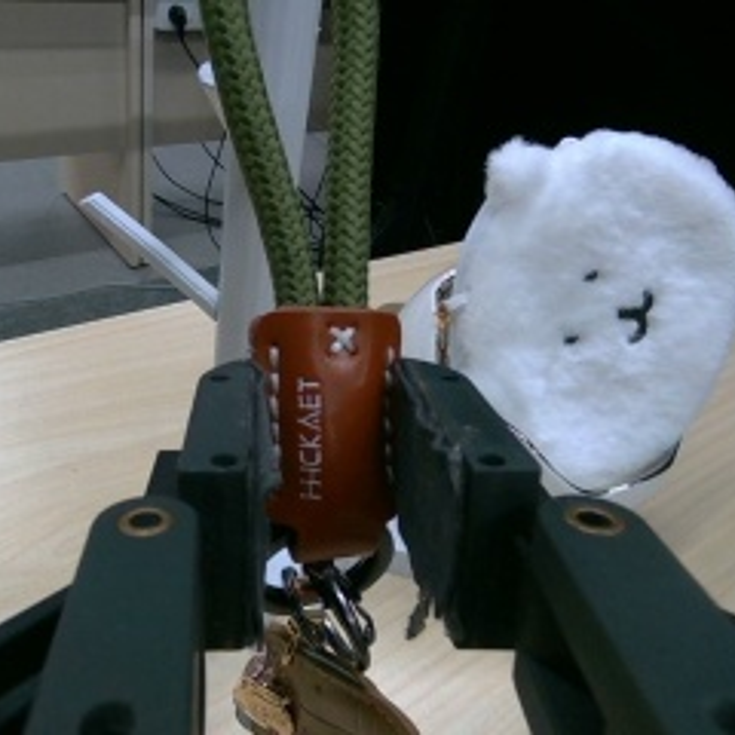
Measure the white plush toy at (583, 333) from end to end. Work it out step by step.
Physical size ≈ 13.4 cm
Edge pixels: (545, 459), (645, 137)
Apparent size = √((645 - 545)² + (459 - 137)²) = 337 px
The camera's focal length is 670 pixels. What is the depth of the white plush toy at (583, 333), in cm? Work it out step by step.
Depth = focal length × physical size / apparent size = 670 × 13.4 / 337 = 26.6 cm
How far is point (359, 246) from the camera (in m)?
0.11
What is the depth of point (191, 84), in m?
1.58
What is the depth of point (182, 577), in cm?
6.2
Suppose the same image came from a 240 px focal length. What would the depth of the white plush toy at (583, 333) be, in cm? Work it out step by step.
Depth = focal length × physical size / apparent size = 240 × 13.4 / 337 = 9.5 cm
